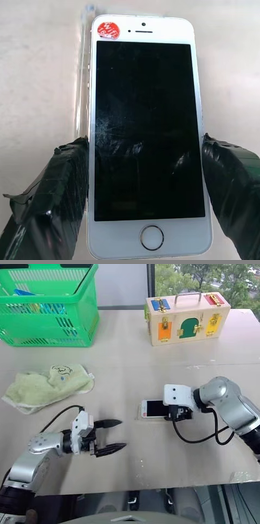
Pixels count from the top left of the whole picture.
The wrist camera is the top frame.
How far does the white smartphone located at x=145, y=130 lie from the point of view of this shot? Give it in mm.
100 mm
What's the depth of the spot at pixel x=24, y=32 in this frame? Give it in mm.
120 mm
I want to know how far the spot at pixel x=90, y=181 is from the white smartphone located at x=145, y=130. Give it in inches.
1.3 in
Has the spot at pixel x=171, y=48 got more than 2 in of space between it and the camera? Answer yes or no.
yes
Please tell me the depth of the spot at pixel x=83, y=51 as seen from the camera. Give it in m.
0.125 m
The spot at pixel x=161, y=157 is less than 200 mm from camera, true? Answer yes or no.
yes
